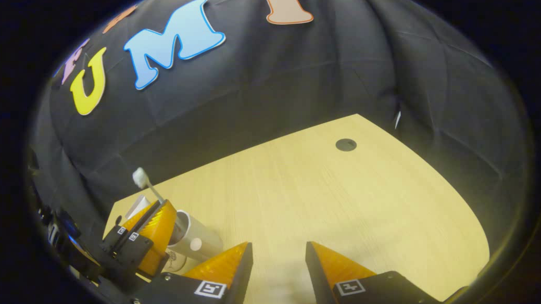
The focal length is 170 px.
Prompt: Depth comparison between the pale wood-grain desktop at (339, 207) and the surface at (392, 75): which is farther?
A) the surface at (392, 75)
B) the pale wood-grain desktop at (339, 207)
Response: A) the surface at (392, 75)

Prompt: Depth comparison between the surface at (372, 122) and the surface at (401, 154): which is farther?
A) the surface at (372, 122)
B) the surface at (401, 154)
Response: A) the surface at (372, 122)

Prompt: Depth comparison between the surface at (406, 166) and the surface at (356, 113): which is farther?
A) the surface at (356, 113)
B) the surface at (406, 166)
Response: A) the surface at (356, 113)

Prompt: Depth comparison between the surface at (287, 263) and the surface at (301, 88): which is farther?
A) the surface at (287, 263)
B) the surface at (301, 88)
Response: B) the surface at (301, 88)

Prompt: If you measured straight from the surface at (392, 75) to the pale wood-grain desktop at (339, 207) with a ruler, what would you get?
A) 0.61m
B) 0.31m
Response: A) 0.61m

